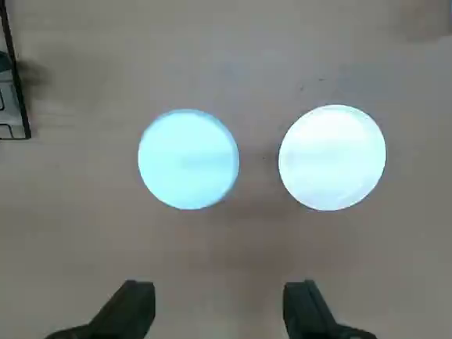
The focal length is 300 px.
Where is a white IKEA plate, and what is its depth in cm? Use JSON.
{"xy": [332, 158], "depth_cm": 52.2}
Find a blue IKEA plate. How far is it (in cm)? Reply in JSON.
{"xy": [189, 158], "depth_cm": 51.4}
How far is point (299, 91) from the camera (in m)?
0.510
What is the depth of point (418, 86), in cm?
50.7
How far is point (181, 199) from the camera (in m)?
0.531
